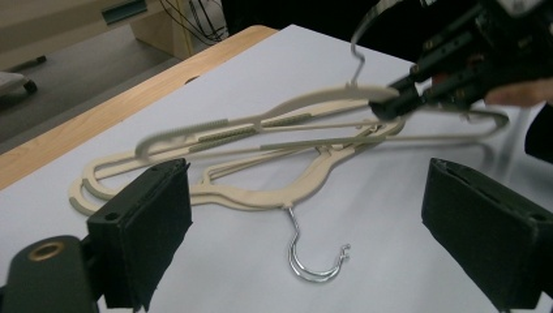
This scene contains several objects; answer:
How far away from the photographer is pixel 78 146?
14.09 inches

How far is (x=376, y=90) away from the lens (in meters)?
0.236

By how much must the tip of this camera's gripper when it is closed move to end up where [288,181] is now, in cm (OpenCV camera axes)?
(0.4, 2.1, 20.3)

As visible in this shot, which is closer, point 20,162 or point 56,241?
point 56,241

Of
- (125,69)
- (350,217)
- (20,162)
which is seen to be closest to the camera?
(350,217)

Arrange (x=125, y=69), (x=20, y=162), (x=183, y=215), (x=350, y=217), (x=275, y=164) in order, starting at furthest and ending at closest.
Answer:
(x=125, y=69), (x=20, y=162), (x=275, y=164), (x=350, y=217), (x=183, y=215)

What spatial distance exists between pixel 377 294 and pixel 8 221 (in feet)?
1.202

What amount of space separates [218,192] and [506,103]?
0.854 feet

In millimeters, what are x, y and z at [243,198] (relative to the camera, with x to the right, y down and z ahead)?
(-35, 44, 296)

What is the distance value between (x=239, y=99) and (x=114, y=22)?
121.9 centimetres

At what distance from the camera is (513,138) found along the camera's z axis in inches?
13.87

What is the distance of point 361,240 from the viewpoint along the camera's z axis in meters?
0.268

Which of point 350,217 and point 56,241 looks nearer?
point 56,241

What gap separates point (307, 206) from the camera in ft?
0.965

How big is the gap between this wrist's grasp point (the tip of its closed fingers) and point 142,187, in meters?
0.059

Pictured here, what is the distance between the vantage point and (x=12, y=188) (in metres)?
0.316

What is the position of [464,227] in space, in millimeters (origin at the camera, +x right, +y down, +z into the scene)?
(53, 20, 79)

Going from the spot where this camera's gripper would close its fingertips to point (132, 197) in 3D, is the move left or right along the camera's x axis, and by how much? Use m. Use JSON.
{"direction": "left", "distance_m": 0.047}

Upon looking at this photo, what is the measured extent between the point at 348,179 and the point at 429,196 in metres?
0.227

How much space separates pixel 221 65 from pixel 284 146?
0.725 feet

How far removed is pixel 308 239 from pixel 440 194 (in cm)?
19.5

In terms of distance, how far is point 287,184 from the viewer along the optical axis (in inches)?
12.35

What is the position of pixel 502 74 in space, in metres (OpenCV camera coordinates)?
(0.162, -0.058, 0.201)

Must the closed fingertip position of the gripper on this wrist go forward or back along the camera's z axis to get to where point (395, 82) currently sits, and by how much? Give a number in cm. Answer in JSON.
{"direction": "forward", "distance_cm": 13.3}

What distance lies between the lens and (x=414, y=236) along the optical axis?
0.881 ft

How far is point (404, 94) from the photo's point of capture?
238mm
